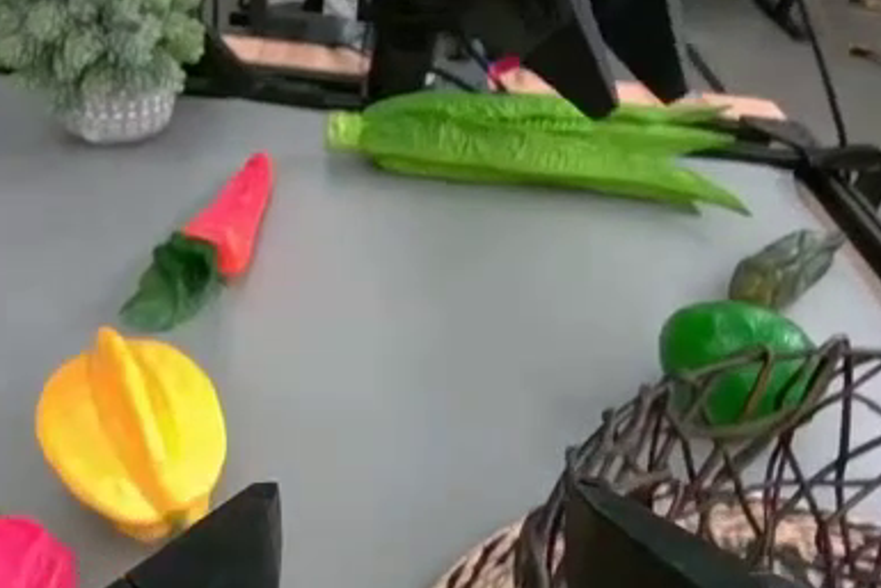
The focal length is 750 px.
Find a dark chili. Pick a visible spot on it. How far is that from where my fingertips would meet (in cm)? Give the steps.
Where the fingertips would meet: at (442, 519), depth ~ 10.9 cm
Dark chili: at (786, 268), depth ~ 47.3 cm
Ahead = object depth - fingertip depth = 47.3 - 10.9 = 36.4 cm
Right of the fingertips ~ 25.5 cm
Down from the fingertips ~ -9.7 cm
Straight-line distance = sqrt(ahead**2 + right**2 + down**2) = sqrt(36.4**2 + 25.5**2 + (-9.7)**2) = 45.5 cm
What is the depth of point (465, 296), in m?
0.473
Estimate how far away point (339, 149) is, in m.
0.599
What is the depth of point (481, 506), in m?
0.352
